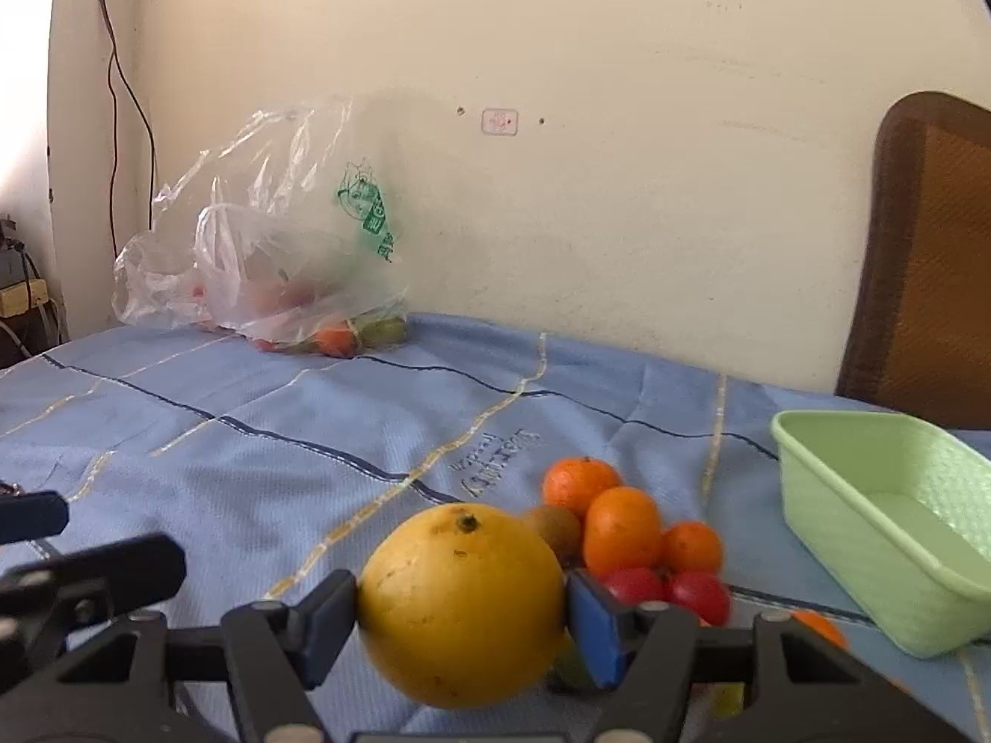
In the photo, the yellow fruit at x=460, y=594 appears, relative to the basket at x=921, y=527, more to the left.
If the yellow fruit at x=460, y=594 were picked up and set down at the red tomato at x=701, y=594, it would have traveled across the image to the right.
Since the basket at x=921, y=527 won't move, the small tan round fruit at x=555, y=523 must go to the right in the image to meet it.
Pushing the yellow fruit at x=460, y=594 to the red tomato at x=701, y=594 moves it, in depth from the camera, farther
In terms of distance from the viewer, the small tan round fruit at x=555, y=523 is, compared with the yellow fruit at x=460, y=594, farther.
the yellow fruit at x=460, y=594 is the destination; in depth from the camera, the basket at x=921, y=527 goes closer
